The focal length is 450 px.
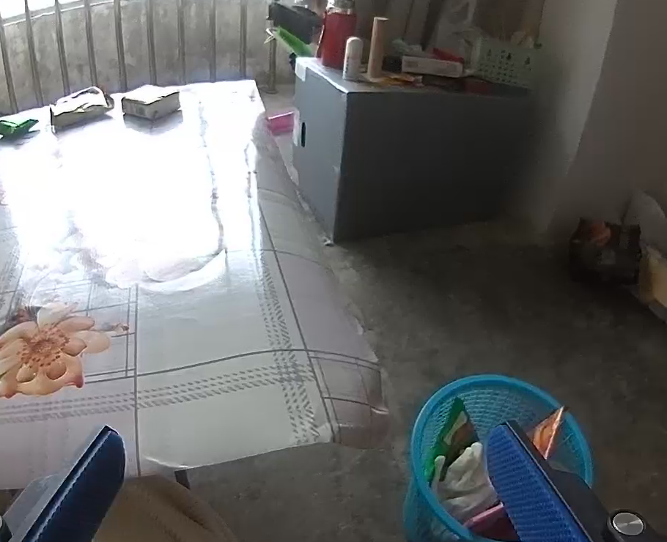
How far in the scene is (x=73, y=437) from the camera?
200 millimetres

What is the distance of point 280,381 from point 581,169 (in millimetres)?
1248

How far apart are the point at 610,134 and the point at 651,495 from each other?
970mm

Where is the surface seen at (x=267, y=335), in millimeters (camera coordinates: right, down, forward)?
(-39, 39, 267)

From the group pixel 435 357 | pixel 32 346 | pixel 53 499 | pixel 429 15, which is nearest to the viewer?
pixel 53 499

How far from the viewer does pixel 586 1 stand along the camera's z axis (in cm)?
93.8

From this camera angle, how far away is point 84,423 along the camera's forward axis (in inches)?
8.17

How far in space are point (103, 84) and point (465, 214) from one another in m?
1.83

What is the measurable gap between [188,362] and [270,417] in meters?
0.06

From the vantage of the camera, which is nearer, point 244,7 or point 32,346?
point 32,346

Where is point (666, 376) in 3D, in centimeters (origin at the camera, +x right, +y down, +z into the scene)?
(85.8, 24.5, 90.2)

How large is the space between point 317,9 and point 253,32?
57.7 cm

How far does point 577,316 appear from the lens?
1.04 meters

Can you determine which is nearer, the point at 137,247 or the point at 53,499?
the point at 53,499

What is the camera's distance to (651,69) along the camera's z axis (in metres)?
0.99

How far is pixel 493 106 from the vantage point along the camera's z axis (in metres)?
1.08

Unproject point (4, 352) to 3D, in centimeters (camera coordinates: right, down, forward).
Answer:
(-21.6, 5.0, 23.6)

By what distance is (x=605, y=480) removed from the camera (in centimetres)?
68.4

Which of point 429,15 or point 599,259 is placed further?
point 429,15

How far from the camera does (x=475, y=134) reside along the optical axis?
1116 millimetres

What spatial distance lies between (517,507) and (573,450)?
0.55 m

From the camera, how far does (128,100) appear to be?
0.55 m

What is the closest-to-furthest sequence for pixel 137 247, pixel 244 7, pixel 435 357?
pixel 137 247 < pixel 435 357 < pixel 244 7
